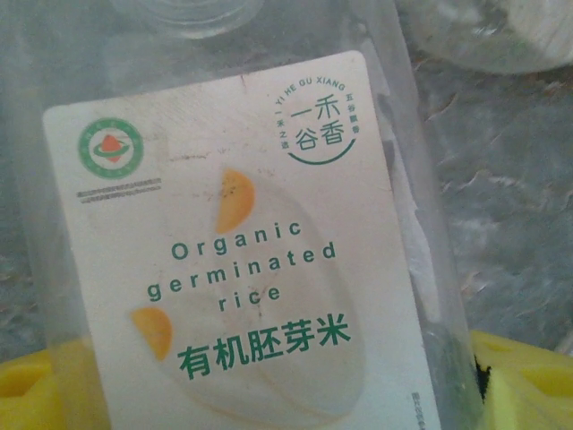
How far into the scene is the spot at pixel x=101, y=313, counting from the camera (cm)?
6.3
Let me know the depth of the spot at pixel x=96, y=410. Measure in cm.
6.2
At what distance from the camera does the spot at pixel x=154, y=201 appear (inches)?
2.6
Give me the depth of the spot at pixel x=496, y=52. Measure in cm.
12.2
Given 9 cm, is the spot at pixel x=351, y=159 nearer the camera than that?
yes
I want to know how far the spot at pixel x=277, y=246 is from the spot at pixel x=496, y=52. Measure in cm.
11.3
